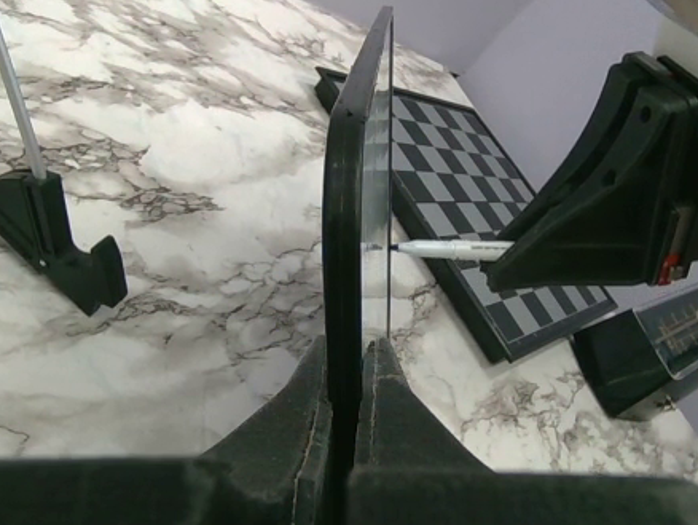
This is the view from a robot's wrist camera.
> Of the two, pixel (657, 15) and pixel (447, 43), which one is farther back?
pixel (447, 43)
> What's the camera depth reading for pixel (332, 449), in inches? Say it as you would aloud.
three inches
> What's the distance from my viewpoint to pixel (338, 43), in inches? Say it as you would aloud.
twenty-eight inches
> Any idea how far pixel (657, 15) is from pixel (568, 173), in inches? Say it as you would aloud.
twenty-four inches
> Pixel (21, 264) and pixel (515, 339): which of them is farther from the lens?
pixel (515, 339)
